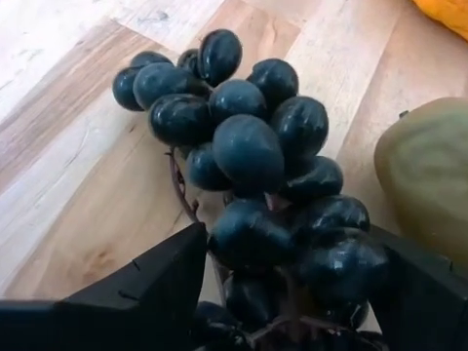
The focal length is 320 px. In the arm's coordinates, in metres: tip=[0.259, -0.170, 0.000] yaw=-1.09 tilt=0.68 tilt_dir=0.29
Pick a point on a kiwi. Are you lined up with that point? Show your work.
Kiwi: at (464, 191)
Spot straight below the gripper: (281, 233)
Gap right in the image ≈ 0.053 m
Gap up in the image ≈ 0.011 m
Image right, in the arm's axes = (cos(yaw), sin(yaw)) = (cos(-1.09), sin(-1.09)) = (0.462, -0.887)
Image up, in the arm's axes = (-sin(yaw), cos(yaw)) = (0.887, 0.462)
Move = gap right × image right + gap up × image up = 0.053 × (0.462, -0.887) + 0.011 × (0.887, 0.462) = (0.034, -0.042) m
Goal = tip + move = (0.259, -0.170) + (0.034, -0.042) = (0.293, -0.212) m
Distance to move = √(0.034² + (-0.042)²) = 0.054 m
Lined up (within 0.02 m)? 0.054 ≥ 0.02, so no
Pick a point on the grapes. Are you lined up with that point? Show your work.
Grapes: at (250, 146)
Spot straight below the gripper: (281, 233)
Gap right in the image ≈ -0.014 m
Gap up in the image ≈ 0.020 m
Image right, in the arm's axes = (cos(yaw), sin(yaw)) = (cos(-1.09), sin(-1.09)) = (0.462, -0.887)
Image up, in the arm's axes = (-sin(yaw), cos(yaw)) = (0.887, 0.462)
Move = gap right × image right + gap up × image up = -0.014 × (0.462, -0.887) + 0.020 × (0.887, 0.462) = (0.011, 0.022) m
Goal = tip + move = (0.259, -0.170) + (0.011, 0.022) = (0.270, -0.148) m
Distance to move = √(0.011² + 0.022²) = 0.025 m
Lined up (within 0.02 m)? 0.025 ≥ 0.02, so no
